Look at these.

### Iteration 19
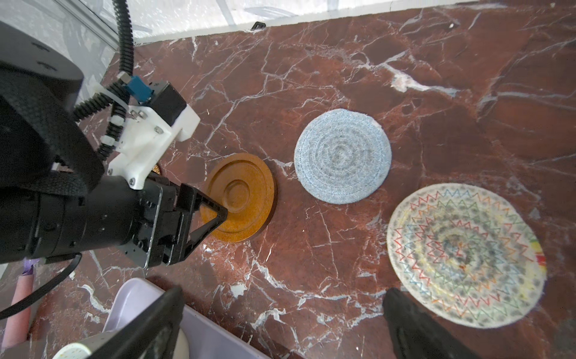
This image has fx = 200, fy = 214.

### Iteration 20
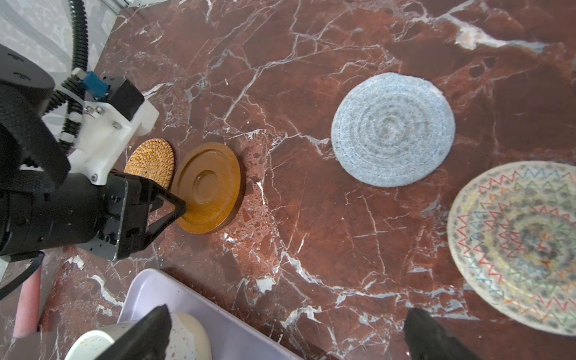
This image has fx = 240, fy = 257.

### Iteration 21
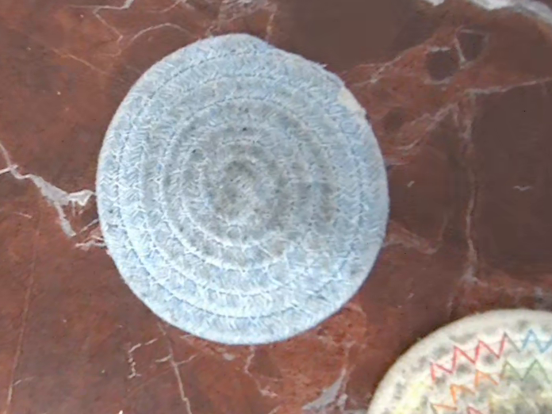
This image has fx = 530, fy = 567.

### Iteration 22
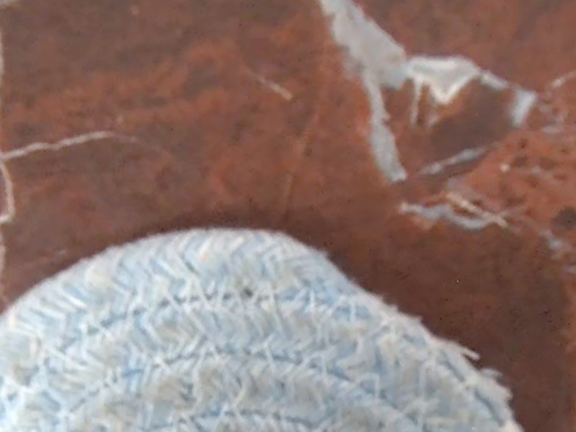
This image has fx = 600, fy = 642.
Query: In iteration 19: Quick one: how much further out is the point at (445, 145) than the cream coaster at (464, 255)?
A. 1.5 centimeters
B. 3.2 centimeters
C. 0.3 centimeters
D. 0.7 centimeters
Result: B
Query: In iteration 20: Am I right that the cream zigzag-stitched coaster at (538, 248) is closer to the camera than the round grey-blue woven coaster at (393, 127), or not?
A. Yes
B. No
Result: A
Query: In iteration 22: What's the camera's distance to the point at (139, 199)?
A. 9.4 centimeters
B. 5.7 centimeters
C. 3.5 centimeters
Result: A
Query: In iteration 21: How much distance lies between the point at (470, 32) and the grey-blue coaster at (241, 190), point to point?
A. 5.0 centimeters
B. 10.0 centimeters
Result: B
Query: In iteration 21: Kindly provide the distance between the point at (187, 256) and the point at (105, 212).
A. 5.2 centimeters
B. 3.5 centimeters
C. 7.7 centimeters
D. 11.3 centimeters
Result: B
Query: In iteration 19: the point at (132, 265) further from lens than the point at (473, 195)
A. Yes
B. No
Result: A
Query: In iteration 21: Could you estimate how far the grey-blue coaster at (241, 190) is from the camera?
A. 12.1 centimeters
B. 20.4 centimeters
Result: B
